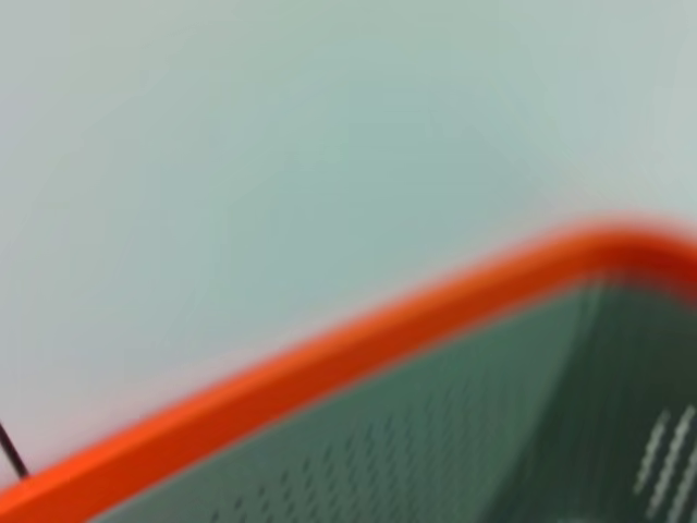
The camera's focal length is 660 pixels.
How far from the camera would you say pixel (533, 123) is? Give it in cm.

about 25.6 centimeters

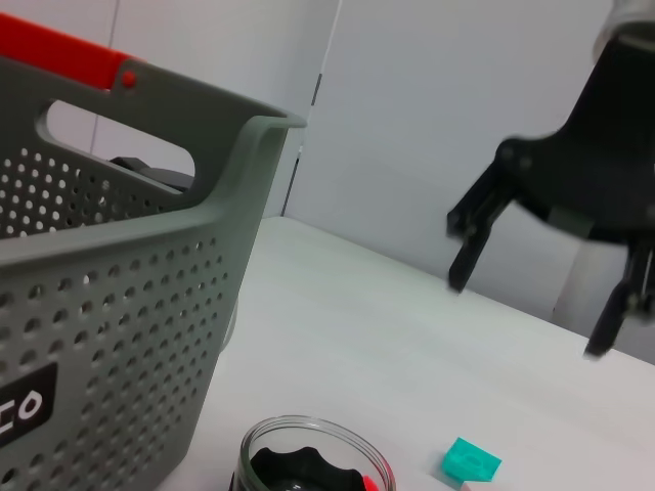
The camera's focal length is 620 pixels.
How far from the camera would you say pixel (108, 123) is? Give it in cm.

about 53.5 centimeters

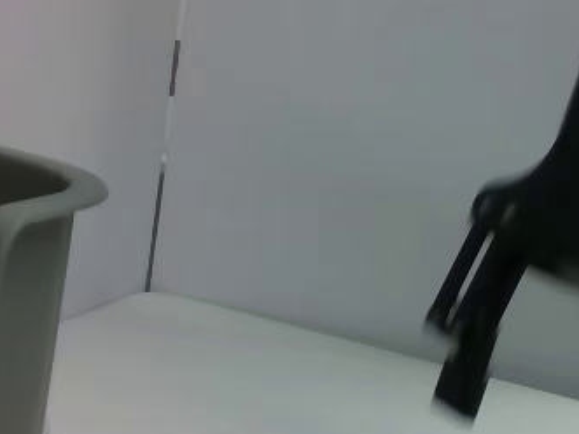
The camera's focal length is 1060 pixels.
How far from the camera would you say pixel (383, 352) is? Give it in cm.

about 82.9 centimeters

